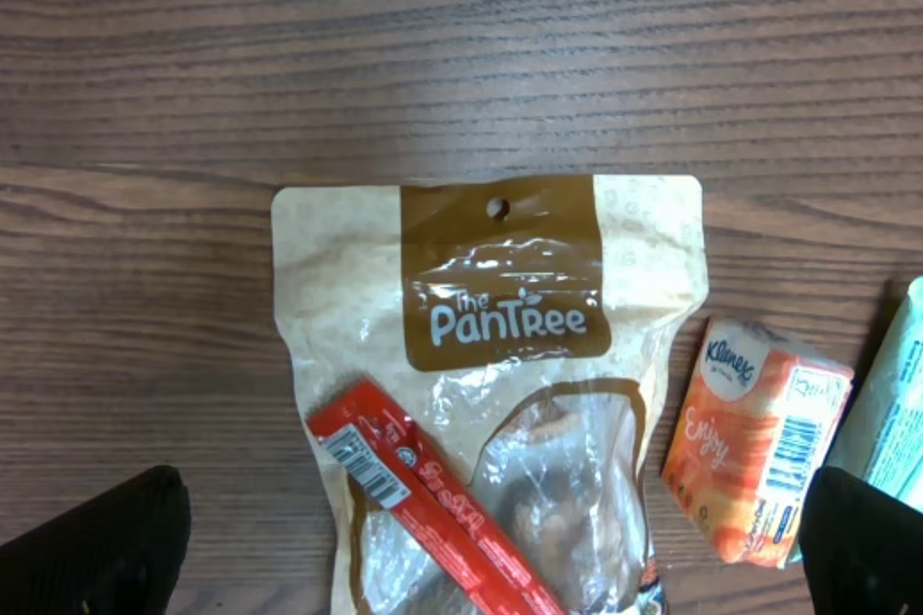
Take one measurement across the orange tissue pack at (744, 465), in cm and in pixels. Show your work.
True size ≈ 7.8 cm
Edge pixels: (717, 556), (784, 339)
Size in the image = sqrt((784 - 717)^2 + (556 - 339)^2) = 227 px
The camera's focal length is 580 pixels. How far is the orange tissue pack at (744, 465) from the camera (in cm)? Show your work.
Distance = focal length * true size / size in the image = 580 * 7.8 / 227 = 19.9 cm
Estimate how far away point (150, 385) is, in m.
0.21
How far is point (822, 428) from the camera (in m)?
0.18
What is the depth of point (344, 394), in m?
0.20
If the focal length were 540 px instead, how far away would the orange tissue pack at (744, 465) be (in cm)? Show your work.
Distance = focal length * true size / size in the image = 540 * 7.8 / 227 = 18.6 cm
